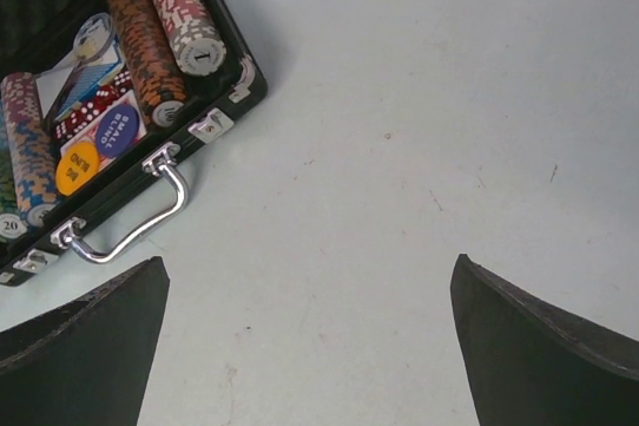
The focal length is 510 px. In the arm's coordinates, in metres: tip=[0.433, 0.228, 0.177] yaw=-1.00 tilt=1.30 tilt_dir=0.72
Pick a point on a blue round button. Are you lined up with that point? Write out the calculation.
Blue round button: at (118, 125)
Going straight down, the gripper lands at: (440, 338)
Offset right in the image: about -0.241 m
Offset up in the image: about 0.182 m
Image right, in the arm's axes = (cos(yaw), sin(yaw)) = (cos(-1.00), sin(-1.00)) = (0.540, -0.841)
Image up, in the arm's axes = (-sin(yaw), cos(yaw)) = (0.841, 0.540)
Move = offset right * image right + offset up * image up = -0.241 * (0.540, -0.841) + 0.182 * (0.841, 0.540) = (0.023, 0.301) m
Target = tip + move = (0.433, 0.228) + (0.023, 0.301) = (0.456, 0.529) m
Length of the move = sqrt(0.023^2 + 0.301^2) = 0.302 m
Lined up (within 0.02 m)? 0.302 >= 0.02, so no
